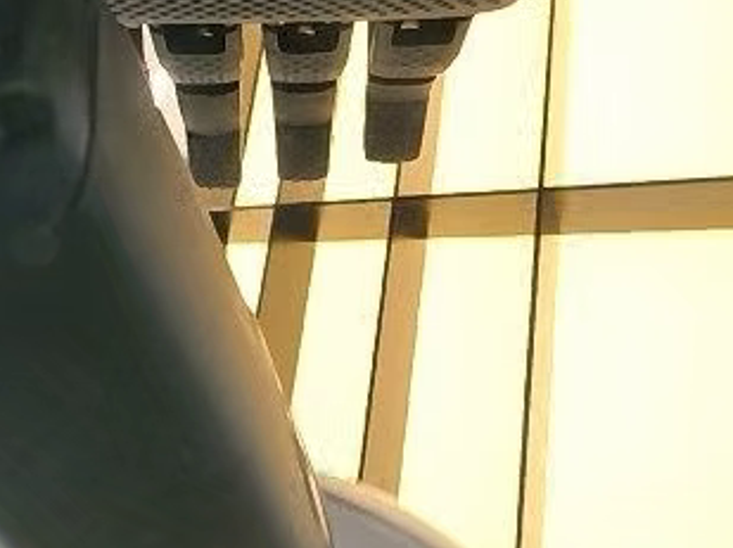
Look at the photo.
Operator: I'd like the distance from the camera to the point at (x=107, y=454). Give it in millimeters.
Robot: 65 mm
Operator: the depth at the point at (x=162, y=314) (millimeters)?
Robot: 61 mm
Operator: how far is the point at (x=174, y=539) from the point at (x=112, y=174) in real life
Give it in millimeters.
Robot: 43 mm
Operator: The point at (x=112, y=174) — depth (millimeters)?
Robot: 54 mm
Operator: How far does the camera sit from the point at (x=307, y=518) (millimeters)?
Robot: 93 mm
Operator: depth of the point at (x=264, y=511)
Give it in millimeters.
Robot: 83 mm
Operator: Depth reading at the point at (x=115, y=32) (millimeters)?
Robot: 57 mm
